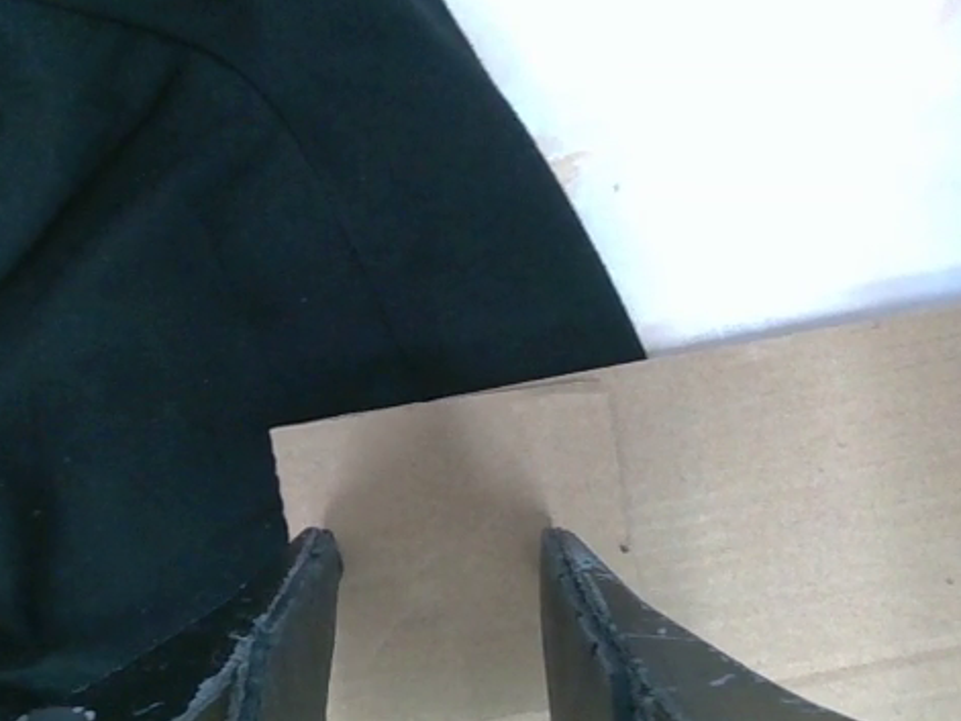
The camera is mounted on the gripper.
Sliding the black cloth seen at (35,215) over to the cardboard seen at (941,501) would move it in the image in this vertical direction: down.
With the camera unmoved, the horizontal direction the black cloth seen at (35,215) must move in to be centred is right.
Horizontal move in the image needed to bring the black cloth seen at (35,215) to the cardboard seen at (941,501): right.
